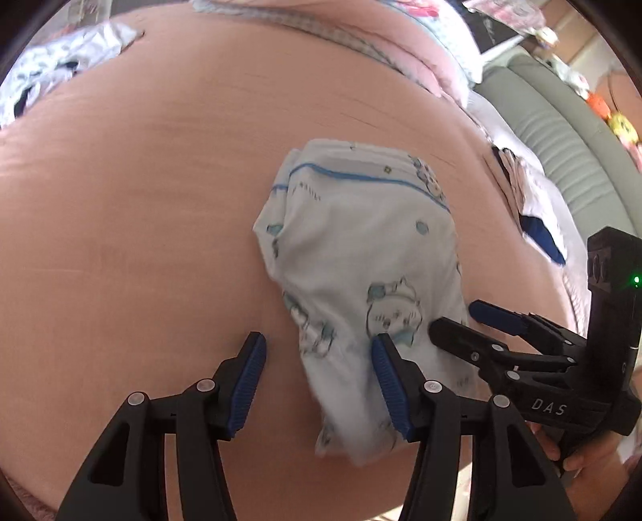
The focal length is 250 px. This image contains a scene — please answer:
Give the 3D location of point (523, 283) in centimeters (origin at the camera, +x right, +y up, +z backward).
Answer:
(30.4, -1.2, -27.1)

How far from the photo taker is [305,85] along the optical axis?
25.2 centimetres

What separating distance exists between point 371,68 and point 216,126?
1.559 feet

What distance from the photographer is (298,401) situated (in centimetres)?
11.3

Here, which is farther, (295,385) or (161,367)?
(295,385)

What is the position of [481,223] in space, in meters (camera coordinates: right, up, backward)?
(0.218, 0.068, -0.271)

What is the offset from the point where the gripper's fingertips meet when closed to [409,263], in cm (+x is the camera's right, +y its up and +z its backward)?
(5.3, 4.1, -0.3)

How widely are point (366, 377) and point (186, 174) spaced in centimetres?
16.5

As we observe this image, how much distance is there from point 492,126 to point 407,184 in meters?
0.913

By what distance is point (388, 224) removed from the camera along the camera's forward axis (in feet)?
0.438

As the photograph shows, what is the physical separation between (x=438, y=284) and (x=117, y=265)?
0.189 metres

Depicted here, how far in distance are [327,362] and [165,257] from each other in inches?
3.95

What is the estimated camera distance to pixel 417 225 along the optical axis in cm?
14.0

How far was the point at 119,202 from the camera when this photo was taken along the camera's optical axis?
0.379 feet

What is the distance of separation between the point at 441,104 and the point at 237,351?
74.9 centimetres

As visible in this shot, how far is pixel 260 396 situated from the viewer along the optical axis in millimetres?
108

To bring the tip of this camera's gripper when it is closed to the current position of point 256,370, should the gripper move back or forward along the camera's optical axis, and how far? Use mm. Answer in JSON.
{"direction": "back", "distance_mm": 33}

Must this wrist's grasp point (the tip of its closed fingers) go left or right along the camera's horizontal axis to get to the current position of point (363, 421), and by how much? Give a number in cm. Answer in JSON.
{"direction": "right", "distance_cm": 2.2}

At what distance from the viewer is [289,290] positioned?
11.9cm

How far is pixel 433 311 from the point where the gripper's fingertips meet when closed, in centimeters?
7.3

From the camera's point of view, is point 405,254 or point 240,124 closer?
point 405,254

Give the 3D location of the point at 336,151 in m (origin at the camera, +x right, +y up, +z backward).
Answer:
(0.013, 0.079, -0.145)

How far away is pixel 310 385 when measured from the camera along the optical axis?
11.9cm

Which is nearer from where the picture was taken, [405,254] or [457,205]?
[405,254]

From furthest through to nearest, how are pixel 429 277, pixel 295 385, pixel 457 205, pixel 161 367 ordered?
1. pixel 457 205
2. pixel 429 277
3. pixel 295 385
4. pixel 161 367

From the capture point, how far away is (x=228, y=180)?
15.2cm

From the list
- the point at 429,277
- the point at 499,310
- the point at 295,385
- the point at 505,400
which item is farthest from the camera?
the point at 499,310
